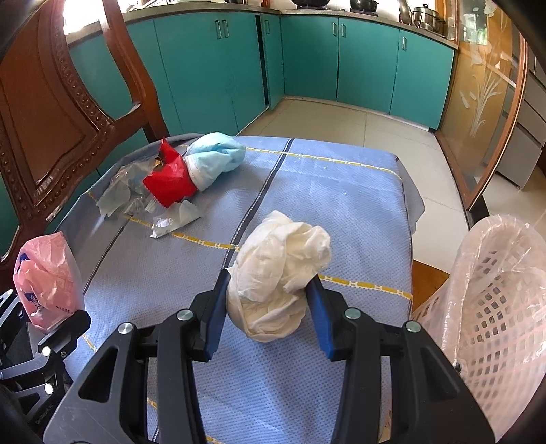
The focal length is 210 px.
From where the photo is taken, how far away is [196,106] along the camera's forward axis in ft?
2.365

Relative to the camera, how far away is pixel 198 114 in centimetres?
74.9

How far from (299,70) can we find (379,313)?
1655 millimetres

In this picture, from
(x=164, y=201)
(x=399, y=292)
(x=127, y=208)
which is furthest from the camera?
(x=127, y=208)

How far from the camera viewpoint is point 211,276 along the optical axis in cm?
16.6

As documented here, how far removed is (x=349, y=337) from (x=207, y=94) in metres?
0.946

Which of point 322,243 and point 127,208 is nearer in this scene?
point 322,243

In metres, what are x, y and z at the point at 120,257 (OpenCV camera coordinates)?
(-0.168, 0.040, 0.189)

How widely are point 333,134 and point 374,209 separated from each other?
1.082 metres

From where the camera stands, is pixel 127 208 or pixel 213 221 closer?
pixel 213 221

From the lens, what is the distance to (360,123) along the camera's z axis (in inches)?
47.28

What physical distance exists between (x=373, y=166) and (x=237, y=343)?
0.789 ft

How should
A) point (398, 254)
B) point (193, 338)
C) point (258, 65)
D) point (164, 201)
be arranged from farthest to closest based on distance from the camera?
point (258, 65), point (164, 201), point (398, 254), point (193, 338)

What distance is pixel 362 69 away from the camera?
42.24 inches

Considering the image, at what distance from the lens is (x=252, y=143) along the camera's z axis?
0.958ft

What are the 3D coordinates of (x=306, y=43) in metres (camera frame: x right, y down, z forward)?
(0.258, -1.259, 1.070)

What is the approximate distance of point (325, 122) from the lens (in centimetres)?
121.1

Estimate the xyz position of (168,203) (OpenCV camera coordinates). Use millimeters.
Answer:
(-108, -19, 203)

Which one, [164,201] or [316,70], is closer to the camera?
[164,201]

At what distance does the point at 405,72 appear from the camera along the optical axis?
935 millimetres

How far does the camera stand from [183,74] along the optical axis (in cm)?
58.4

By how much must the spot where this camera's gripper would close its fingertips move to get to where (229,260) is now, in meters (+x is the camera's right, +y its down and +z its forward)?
(-0.036, -0.004, 0.044)

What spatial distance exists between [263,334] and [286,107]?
1.590 metres

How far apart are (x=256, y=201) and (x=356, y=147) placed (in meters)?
0.165

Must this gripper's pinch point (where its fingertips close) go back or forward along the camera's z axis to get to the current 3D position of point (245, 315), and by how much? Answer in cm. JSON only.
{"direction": "back", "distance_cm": 3.4}

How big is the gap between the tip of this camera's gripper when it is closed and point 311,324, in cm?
4.5

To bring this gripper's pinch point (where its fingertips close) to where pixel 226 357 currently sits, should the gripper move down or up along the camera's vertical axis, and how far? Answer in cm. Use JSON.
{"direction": "down", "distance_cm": 5.9}
